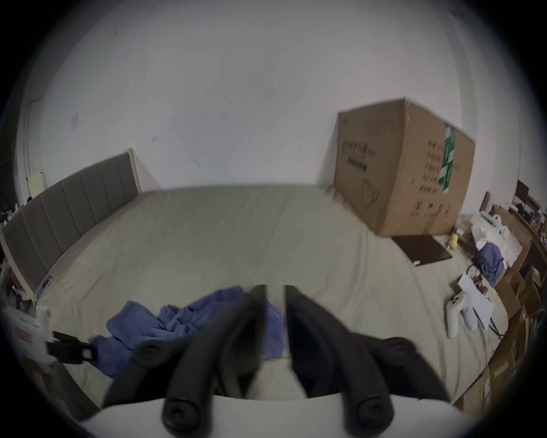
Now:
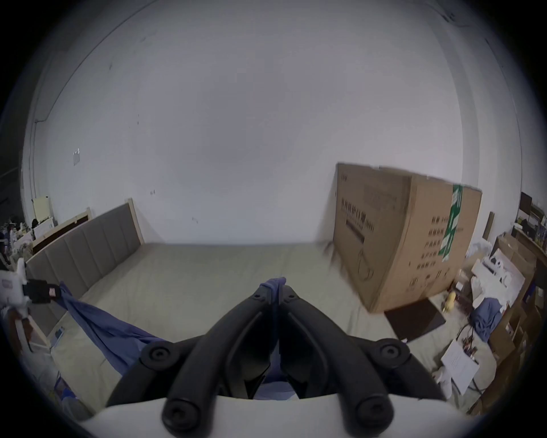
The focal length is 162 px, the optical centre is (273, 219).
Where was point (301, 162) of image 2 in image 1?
[304, 106]
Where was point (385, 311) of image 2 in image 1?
[393, 236]
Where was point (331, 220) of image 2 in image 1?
[332, 164]
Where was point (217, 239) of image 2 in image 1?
[218, 182]
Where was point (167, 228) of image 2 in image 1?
[167, 174]
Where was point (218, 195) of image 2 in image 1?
[222, 136]
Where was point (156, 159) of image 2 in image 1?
[160, 106]
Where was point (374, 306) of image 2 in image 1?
[381, 227]
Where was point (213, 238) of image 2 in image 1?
[214, 181]
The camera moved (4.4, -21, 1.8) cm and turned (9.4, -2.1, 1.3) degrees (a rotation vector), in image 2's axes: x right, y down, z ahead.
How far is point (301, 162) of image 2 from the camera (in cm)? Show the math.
Same point in image 1: (304, 106)
Lens distortion: too large to triangulate
Estimated depth ≈ 88.2 cm
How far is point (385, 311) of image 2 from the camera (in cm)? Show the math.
Same point in image 1: (393, 236)
Lens distortion: too large to triangulate
Estimated depth ≈ 46.2 cm
